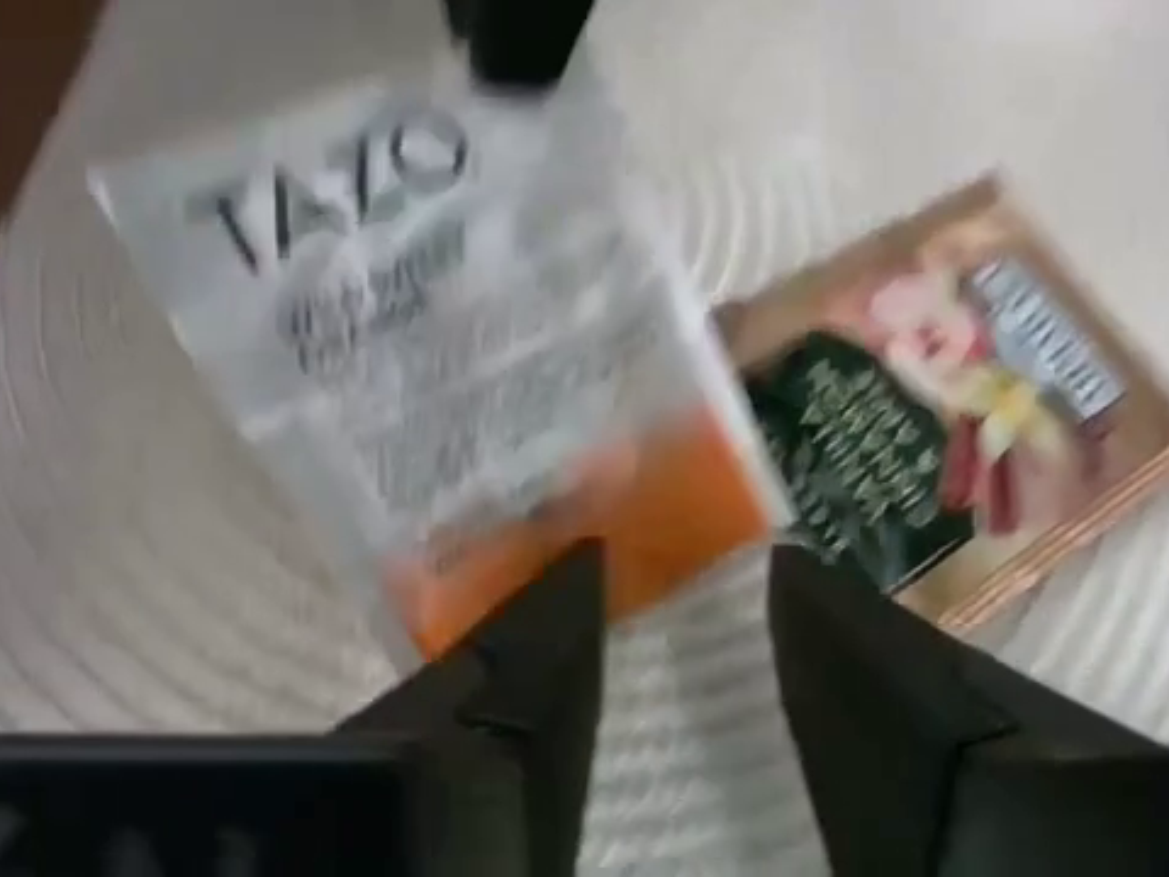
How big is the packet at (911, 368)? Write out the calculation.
Physical span ≈ 6.4 cm
Edge pixels: (827, 260), (1060, 558)
Span in pixels = √((1060 − 827)² + (558 − 260)²) = 378 px
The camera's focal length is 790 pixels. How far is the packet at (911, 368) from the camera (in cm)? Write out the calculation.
Distance = focal length × physical span ÷ span in pixels = 790 × 6.4 ÷ 378 = 13.4 cm
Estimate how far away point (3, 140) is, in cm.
12.8
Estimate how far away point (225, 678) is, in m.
0.11
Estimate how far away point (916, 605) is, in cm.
12.3
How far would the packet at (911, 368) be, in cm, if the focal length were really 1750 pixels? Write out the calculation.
Distance = focal length × physical span ÷ span in pixels = 1750 × 6.4 ÷ 378 = 29.6 cm
